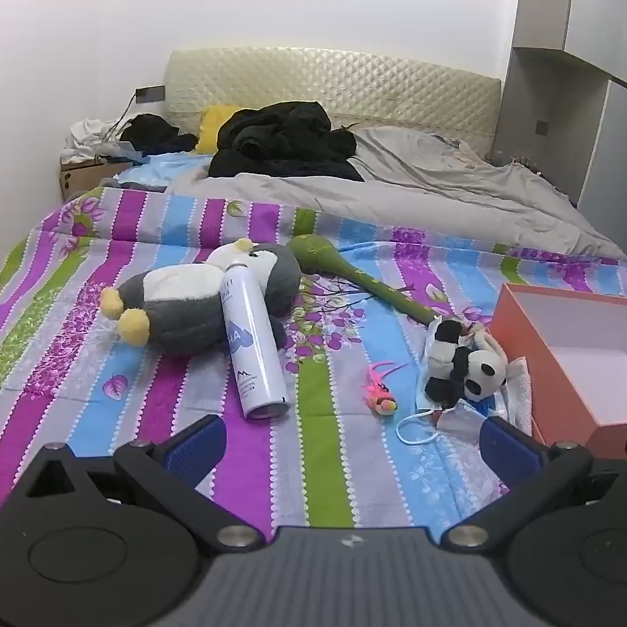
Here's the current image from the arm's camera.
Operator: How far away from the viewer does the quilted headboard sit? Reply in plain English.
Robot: Its depth is about 175.2 cm.
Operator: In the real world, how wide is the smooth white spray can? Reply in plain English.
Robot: Something like 5.9 cm.
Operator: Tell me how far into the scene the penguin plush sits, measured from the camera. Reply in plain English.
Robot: 49.0 cm.
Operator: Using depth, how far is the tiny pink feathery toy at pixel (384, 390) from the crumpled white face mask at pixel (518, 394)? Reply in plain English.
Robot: Around 17.9 cm, point to point.
